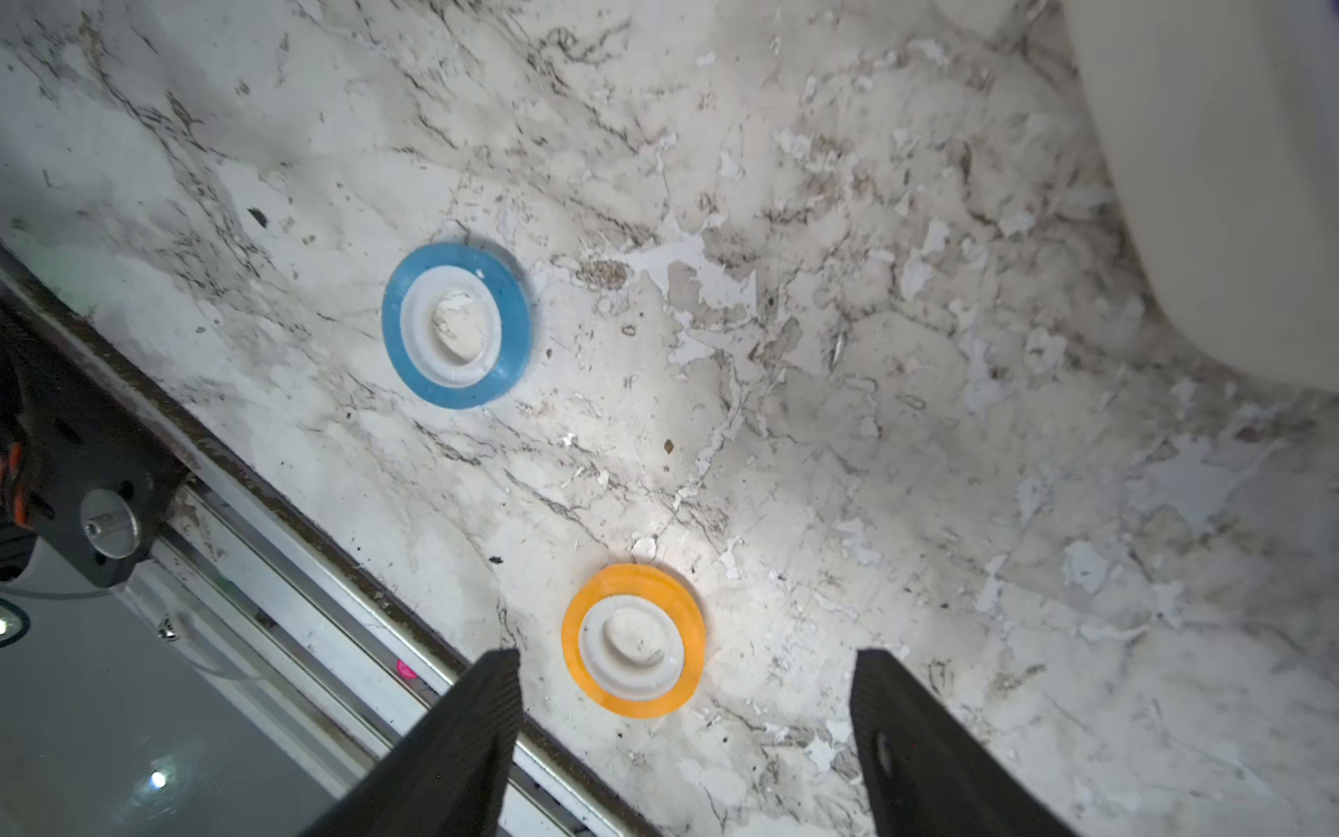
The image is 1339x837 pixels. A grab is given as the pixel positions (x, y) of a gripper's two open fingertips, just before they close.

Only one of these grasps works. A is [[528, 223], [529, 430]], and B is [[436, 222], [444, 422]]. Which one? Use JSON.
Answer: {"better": "B", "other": "slips"}

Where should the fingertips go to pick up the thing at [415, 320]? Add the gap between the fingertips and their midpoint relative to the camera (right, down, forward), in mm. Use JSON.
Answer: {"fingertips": [[449, 211], [466, 435]], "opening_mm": 74, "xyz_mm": [-78, -30, 169]}

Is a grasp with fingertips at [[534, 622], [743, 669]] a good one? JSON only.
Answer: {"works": true}

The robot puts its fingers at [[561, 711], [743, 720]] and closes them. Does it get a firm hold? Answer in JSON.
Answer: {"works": false, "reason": "slips"}

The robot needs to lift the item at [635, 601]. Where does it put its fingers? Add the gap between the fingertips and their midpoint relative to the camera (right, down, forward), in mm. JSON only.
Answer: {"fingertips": [[546, 592], [727, 686]], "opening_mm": 76, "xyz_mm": [-14, 78, 177]}

